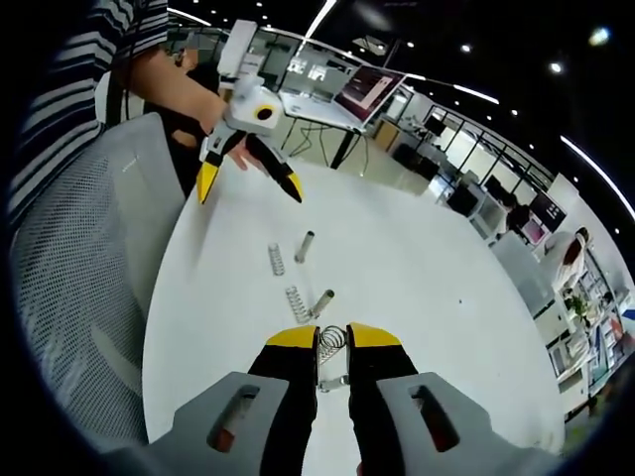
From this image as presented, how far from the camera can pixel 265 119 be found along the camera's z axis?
25.5 cm

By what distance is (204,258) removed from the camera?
0.843 feet

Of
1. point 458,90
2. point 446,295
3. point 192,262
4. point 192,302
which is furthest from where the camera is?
point 458,90

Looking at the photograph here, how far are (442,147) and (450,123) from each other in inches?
31.18

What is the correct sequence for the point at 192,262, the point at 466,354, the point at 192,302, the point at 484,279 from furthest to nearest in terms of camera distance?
the point at 484,279 > the point at 466,354 > the point at 192,262 > the point at 192,302

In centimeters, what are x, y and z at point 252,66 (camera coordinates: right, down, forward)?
(-164.2, -376.1, 335.3)

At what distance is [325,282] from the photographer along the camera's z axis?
315 mm

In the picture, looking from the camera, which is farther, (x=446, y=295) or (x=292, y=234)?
(x=446, y=295)

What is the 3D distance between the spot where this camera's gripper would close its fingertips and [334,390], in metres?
0.136

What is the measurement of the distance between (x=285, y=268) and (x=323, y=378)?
166 mm

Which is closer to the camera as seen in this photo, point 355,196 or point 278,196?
point 278,196

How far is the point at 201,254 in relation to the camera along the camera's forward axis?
25.9cm

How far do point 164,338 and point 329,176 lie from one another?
1.890ft

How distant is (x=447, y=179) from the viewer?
175.27 inches

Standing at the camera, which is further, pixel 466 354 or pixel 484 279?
pixel 484 279

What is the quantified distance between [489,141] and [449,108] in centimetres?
145.1

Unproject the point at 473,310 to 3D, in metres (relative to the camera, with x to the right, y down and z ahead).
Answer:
(0.371, 0.190, 0.408)

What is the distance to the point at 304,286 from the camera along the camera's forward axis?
0.294 metres

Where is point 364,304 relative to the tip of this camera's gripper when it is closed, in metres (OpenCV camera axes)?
(0.056, 0.046, 0.185)

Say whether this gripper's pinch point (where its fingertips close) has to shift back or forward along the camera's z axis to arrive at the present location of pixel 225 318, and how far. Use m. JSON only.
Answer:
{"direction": "forward", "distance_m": 0.086}

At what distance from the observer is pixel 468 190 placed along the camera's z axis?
3.594m

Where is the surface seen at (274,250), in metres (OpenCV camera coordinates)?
(-0.079, 0.023, 0.316)

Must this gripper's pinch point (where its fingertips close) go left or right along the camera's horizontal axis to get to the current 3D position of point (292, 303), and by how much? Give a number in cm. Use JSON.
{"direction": "left", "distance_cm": 4.9}

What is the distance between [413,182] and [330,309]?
13.434 feet

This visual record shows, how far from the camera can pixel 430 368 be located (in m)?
0.254

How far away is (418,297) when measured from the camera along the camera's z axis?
14.52 inches

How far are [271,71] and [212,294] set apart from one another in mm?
5317
